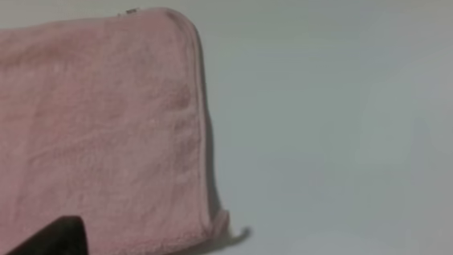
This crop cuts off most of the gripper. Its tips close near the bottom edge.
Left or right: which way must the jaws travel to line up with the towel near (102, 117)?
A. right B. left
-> B.
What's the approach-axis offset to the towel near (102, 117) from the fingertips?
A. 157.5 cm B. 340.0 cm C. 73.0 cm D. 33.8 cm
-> D.
